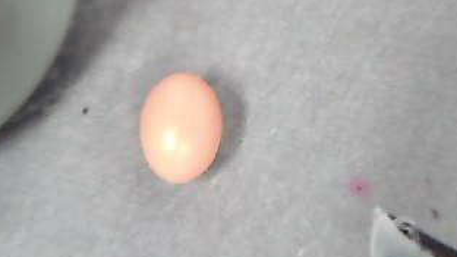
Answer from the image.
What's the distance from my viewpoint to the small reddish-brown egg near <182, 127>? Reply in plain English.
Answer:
Seen from the camera, the small reddish-brown egg near <182, 127> lies at a depth of 33 cm.
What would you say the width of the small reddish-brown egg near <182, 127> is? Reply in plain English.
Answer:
The real width of the small reddish-brown egg near <182, 127> is roughly 4 cm.
